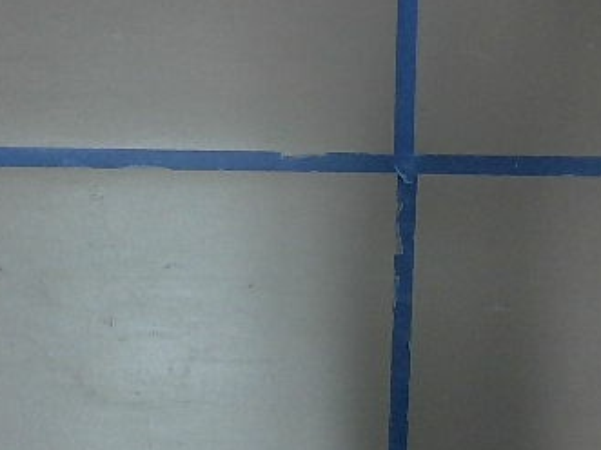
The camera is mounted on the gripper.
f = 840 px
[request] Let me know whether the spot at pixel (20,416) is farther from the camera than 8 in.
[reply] yes
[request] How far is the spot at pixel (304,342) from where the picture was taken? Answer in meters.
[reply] 0.441 m.
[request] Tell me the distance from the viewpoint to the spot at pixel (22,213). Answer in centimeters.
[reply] Roughly 43.5 cm.
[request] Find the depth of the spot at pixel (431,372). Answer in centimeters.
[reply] It's about 44.2 cm away.
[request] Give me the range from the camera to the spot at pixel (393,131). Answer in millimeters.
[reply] 427 mm.
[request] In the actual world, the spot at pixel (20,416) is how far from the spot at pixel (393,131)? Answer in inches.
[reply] Roughly 9.8 in.
